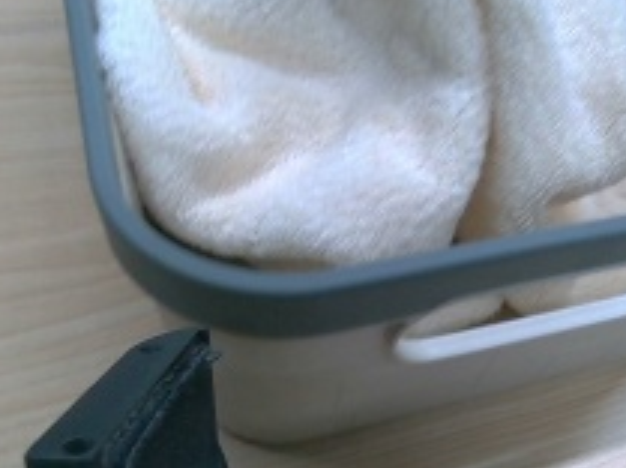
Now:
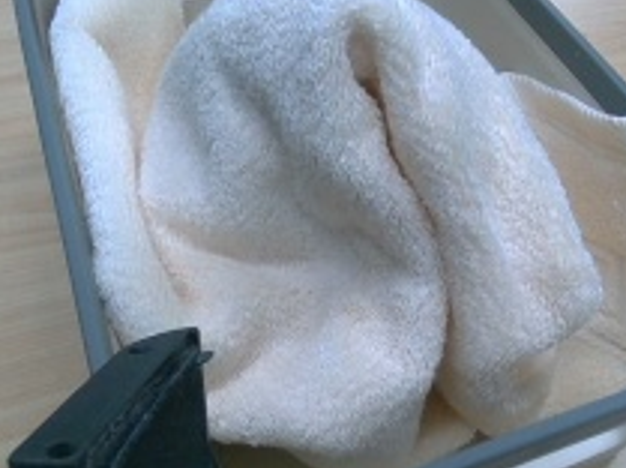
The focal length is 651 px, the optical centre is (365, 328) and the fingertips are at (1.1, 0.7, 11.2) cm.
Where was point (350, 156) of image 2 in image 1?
out of view
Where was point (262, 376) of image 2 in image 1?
[275, 183]
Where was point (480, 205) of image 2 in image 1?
out of view
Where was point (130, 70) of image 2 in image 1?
out of view
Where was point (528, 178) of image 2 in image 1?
out of view
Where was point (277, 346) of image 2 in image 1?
[294, 158]
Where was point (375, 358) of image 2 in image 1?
[405, 166]
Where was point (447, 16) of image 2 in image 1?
out of view
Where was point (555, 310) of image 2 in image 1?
[609, 138]
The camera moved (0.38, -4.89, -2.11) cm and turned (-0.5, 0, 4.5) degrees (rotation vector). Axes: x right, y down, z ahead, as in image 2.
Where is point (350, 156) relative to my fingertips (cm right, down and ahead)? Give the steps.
In image 1: out of view, so can't triangulate
Estimated depth ≈ 15.6 cm
Right of the camera = (x − centre x) × depth / focal length = (350 − 365) × 15.6 / 651 = -0.4 cm
Down from the camera = (y − centre y) × depth / focal length = (156 − 328) × 15.6 / 651 = -4.1 cm
From the fingertips = (right, down, depth) − fingertips = (-0.4, -4.1, 15.6) − (1.1, 0.7, 11.2) = (-1.5, -4.8, 4.4) cm
Would the fingertips close on that exact spot? no
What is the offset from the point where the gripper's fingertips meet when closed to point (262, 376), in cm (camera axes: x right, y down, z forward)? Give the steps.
In image 1: (275, 183)
Lens distortion: small
With the camera's turn undone = (275, 183) rotated by (0.5, 0, -4.5) degrees = (263, 185)
Disparity in y = 185 − 376 = -191 px
Pixels from centre = 185 − 328 = -143 px
Depth = (focal length × move down − pixels from centre × move ahead) / disparity = (651 × (-4.89) − (-143) × (-2.11)) / (-191) = (-3183.39 − 301.73) / (-191) = -3485.12 / (-191) = 18.2 cm
Right of the camera = (x − centre x) × depth / focal length = (262 − 365) × 18.2 / 651 = -2.9 cm
Down from the camera = (y − centre y) × depth / focal length = (376 − 328) × 18.2 / 651 = 1.3 cm
From the fingertips = (right, down, depth) − fingertips = (-2.9, 1.3, 18.2) − (1.1, 0.7, 11.2) = (-4.0, 0.6, 7.0) cm
Would the fingertips close on that exact spot? no
